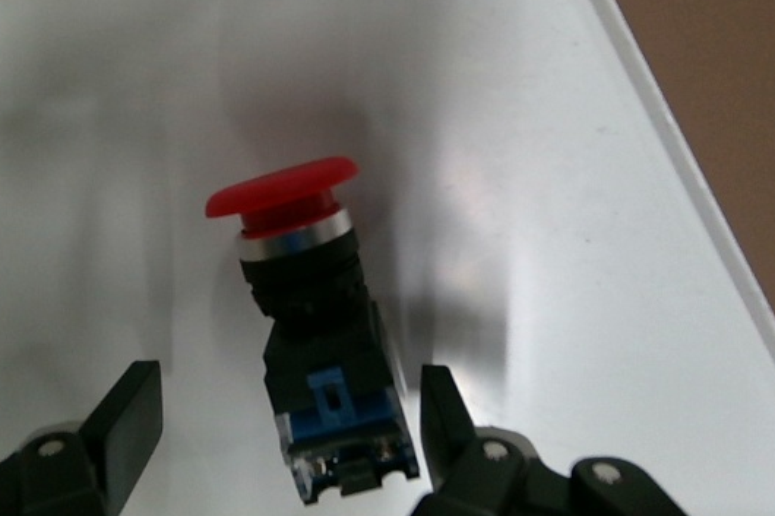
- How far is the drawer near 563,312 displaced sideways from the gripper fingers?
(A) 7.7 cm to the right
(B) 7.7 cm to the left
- A
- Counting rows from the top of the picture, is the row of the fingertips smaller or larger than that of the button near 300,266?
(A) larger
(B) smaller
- A
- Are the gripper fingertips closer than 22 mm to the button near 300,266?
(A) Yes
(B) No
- B
